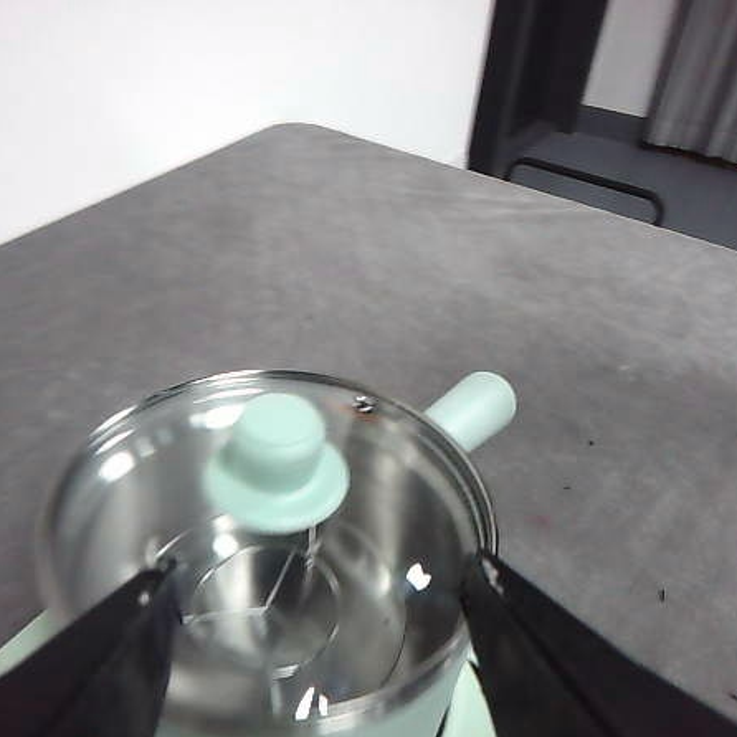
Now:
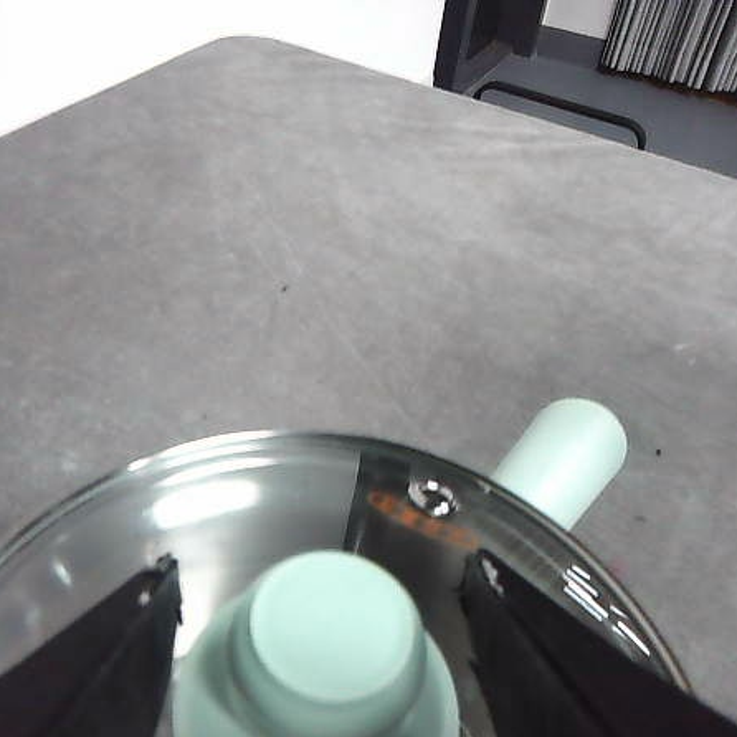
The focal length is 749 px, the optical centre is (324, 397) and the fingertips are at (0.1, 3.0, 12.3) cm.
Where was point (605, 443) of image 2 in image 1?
[500, 402]
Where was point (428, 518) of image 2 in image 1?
[358, 413]
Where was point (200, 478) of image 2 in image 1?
[230, 397]
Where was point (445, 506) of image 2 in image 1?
[367, 408]
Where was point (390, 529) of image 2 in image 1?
[340, 424]
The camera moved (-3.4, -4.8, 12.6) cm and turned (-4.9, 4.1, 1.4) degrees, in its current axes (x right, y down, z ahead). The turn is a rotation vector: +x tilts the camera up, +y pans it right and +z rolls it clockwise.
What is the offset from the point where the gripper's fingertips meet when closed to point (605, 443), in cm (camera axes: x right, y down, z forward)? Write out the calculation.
Match in image 1: (500, 402)
Lens distortion: small
With the camera's turn undone = (500, 402) rotated by (4.9, -4.1, -1.4) degrees = (444, 335)
Shift in x = 444 − 605 = -161 px
Pixels from centre = 444 − 324 = 120 px
Depth = (focal length × move right − pixels from centre × move ahead) ÷ shift = (749 × (-3.4) − 120 × 12.6) ÷ (-161) = (-2546.6 − 1512) ÷ (-161) = -4058.6 ÷ (-161) = 25.2 cm
Right of the camera = (x − centre x) × depth ÷ focal length = (605 − 324) × 25.2 ÷ 749 = 9.5 cm
Down from the camera = (y − centre y) × depth ÷ focal length = (443 − 397) × 25.2 ÷ 749 = 1.5 cm
Offset = (right, down, depth) − fingertips = (9.5, 1.5, 25.2) − (0.1, 3.0, 12.3) = (9.4, -1.5, 12.9) cm
Between the fingers? no
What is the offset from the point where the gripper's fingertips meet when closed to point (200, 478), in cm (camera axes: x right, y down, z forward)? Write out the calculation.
Match in image 1: (230, 397)
Lens distortion: small
With the camera's turn undone = (230, 397) rotated by (4.9, -4.1, -1.4) degrees = (174, 335)
Shift in y = 335 − 478 = -143 px
Pixels from centre = 335 − 397 = -62 px
Depth = (focal length × move down − pixels from centre × move ahead) ÷ shift = (749 × (-4.8) − (-62) × 12.6) ÷ (-143) = (-3595.2 − (-781.2)) ÷ (-143) = -2814 ÷ (-143) = 19.7 cm
Right of the camera = (x − centre x) × depth ÷ focal length = (200 − 324) × 19.7 ÷ 749 = -3.3 cm
Down from the camera = (y − centre y) × depth ÷ focal length = (478 − 397) × 19.7 ÷ 749 = 2.1 cm
Offset = (right, down, depth) − fingertips = (-3.3, 2.1, 19.7) − (0.1, 3.0, 12.3) = (-3.4, -0.9, 7.4) cm
Between the fingers? no
